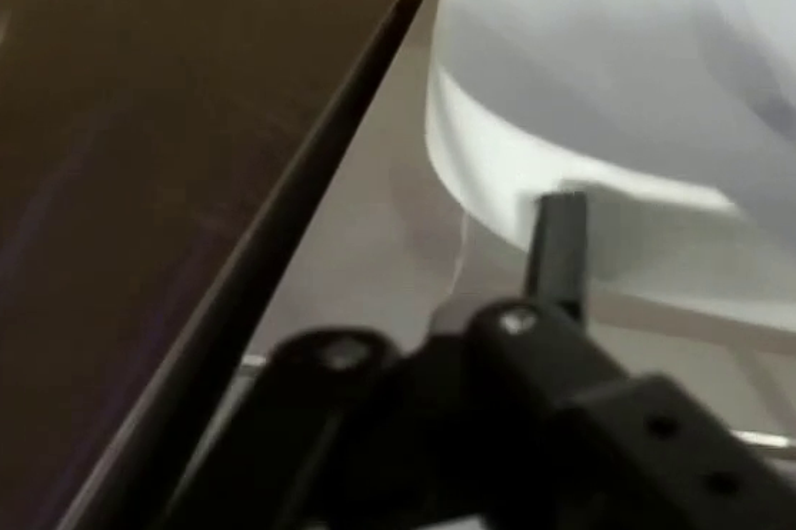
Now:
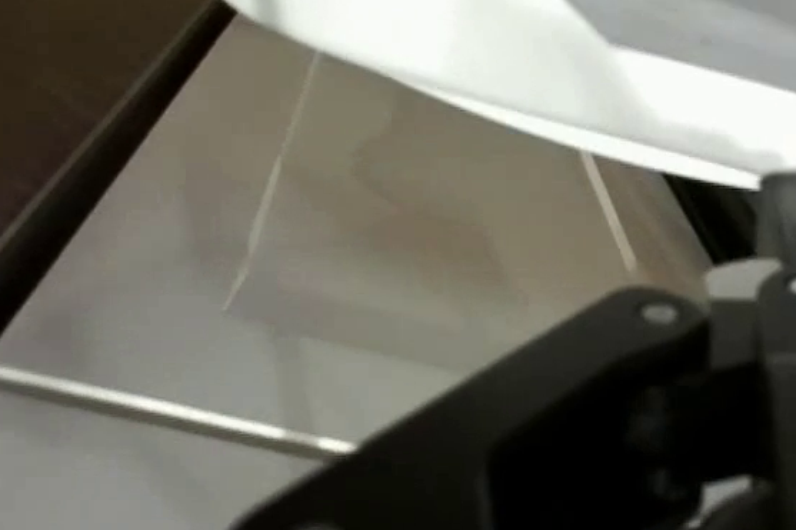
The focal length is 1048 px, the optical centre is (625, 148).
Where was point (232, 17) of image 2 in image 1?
[403, 36]
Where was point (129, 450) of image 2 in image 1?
hidden
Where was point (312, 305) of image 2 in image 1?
hidden
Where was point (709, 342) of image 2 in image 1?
on the gripper
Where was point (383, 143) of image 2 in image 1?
hidden
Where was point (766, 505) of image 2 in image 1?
on the gripper
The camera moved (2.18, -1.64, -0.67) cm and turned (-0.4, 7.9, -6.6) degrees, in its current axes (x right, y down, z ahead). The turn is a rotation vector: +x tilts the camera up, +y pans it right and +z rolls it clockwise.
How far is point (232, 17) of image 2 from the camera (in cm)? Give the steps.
In image 1: (403, 36)
Lens distortion: small
Corrected for the turn = (403, 36) rotated by (0.4, -7.9, 6.6) degrees = (262, -10)
Shift in x = 262 - 232 = 30 px
Pixels from centre = 262 - 625 = -363 px
Depth = (focal length × move right - pixels from centre × move ahead) / shift = (1048 × 2.18 - (-363) × (-0.67)) / 30 = (2284.64 - 243.21) / 30 = 2041.43 / 30 = 68.0 cm
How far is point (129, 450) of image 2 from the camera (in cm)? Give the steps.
In image 1: hidden, so can't triangulate
Depth by eye ≈ 27.9 cm
